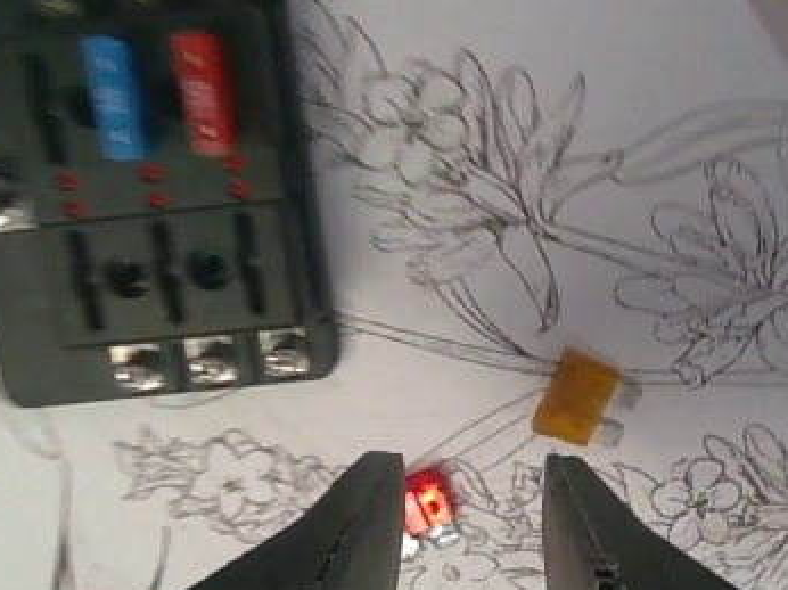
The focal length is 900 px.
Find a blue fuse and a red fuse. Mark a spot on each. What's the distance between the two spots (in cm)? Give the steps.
Blue fuse: at (117, 99), depth ≈ 14.3 cm
Red fuse: at (201, 76), depth ≈ 14.2 cm
Difference in the image plane ≈ 1.4 cm
Depth difference = 14.3 - 14.2 = 0.1 cm
Straight-line distance = √(difference in the image plane² + depth difference²) = √(1.4² + 0.1²) = 1.4 cm
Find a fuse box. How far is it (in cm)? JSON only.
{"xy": [130, 201], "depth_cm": 15.7}
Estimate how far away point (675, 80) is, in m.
0.171
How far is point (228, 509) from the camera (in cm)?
19.7
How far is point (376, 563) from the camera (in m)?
0.114
